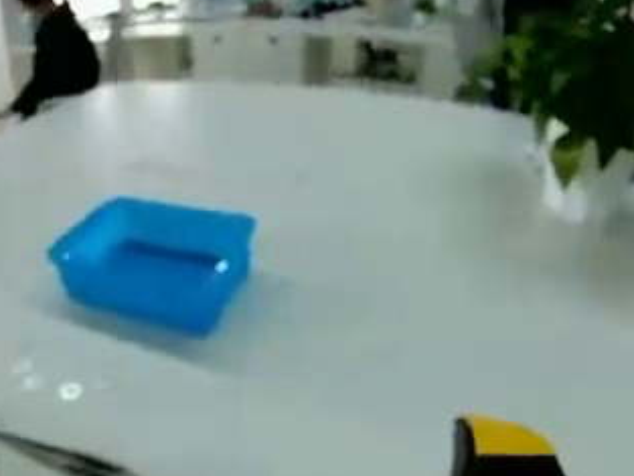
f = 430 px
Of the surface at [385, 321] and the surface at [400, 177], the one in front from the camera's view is the surface at [385, 321].
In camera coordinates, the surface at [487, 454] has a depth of 0.086 metres.
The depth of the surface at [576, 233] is 0.526 metres.
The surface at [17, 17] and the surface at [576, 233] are 4.102 metres apart.
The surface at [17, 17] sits 2.695 metres from the camera.
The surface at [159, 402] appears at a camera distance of 0.278 metres.
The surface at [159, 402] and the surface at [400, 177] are 0.466 metres apart.
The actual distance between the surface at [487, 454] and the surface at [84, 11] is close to 5.146 metres.
